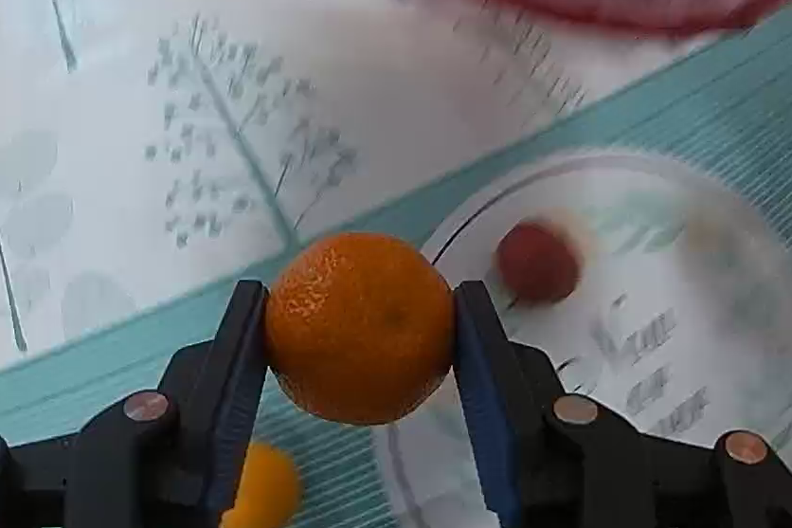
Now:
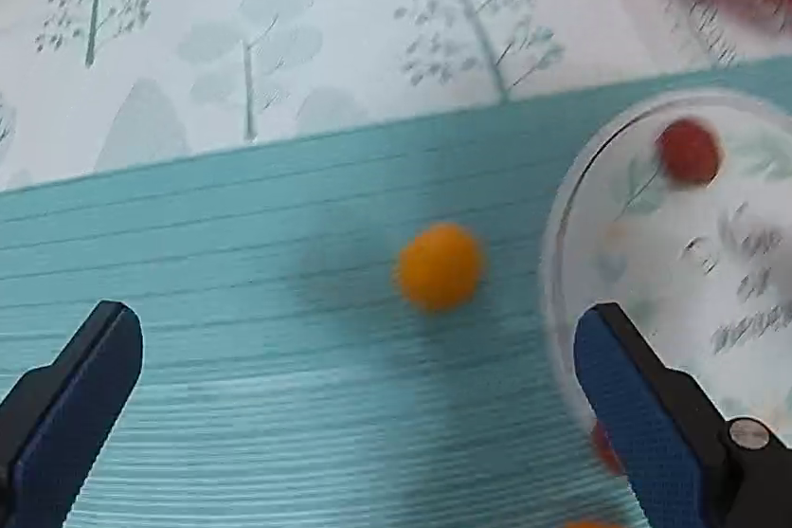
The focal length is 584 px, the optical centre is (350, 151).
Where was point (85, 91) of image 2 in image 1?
out of view
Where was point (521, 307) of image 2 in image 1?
[361, 499]
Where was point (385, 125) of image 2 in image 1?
[157, 310]
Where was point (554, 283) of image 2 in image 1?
[396, 466]
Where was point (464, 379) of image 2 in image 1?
out of view
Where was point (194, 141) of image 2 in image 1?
out of view
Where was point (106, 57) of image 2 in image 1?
out of view
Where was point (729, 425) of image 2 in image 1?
on the gripper
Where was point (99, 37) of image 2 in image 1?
out of view
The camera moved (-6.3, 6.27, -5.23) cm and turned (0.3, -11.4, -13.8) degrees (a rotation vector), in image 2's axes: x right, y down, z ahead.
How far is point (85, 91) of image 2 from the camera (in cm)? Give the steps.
Same point in image 1: out of view, so can't triangulate
Estimated depth ≈ 31.8 cm
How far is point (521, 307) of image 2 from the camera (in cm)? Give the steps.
Same point in image 1: (361, 499)
Lens distortion: too large to triangulate
Estimated depth ≈ 23.6 cm
